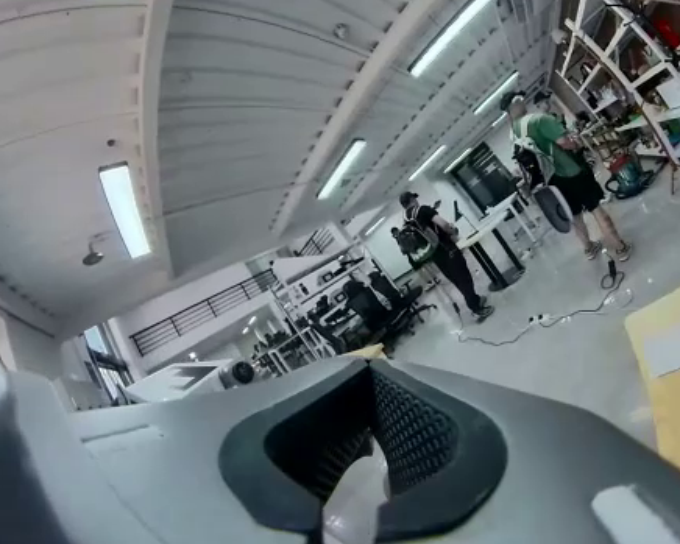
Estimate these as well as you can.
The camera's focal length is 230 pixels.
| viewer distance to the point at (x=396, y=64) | 1.96m |
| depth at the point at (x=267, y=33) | 1.15m |
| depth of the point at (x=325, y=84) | 1.89m |
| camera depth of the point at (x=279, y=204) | 3.66m |
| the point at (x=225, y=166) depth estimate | 2.23m |
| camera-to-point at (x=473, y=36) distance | 1.86m |
